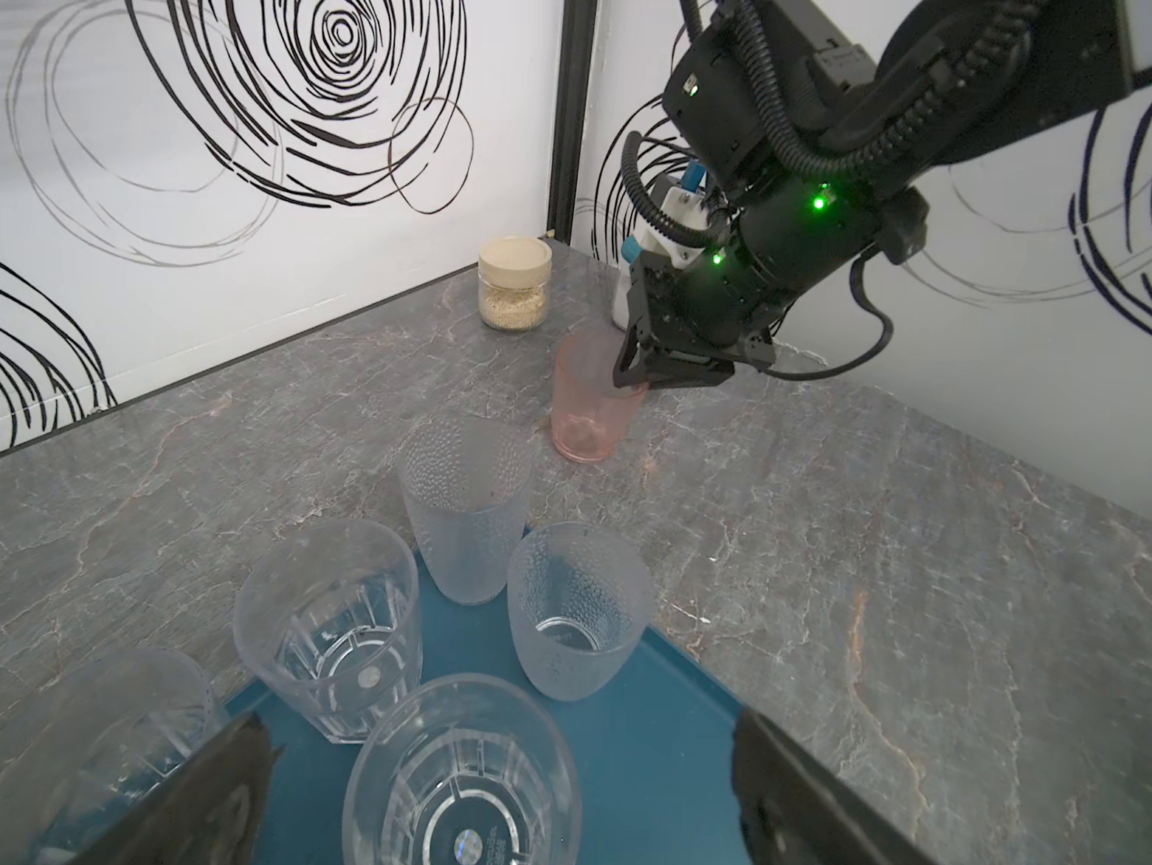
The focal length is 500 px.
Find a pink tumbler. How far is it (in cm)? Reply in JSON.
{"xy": [592, 408], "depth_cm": 38.7}
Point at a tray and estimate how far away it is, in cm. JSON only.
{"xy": [652, 730], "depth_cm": 27.8}
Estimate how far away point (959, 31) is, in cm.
16.8
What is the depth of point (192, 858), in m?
0.072
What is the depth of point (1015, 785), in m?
0.265
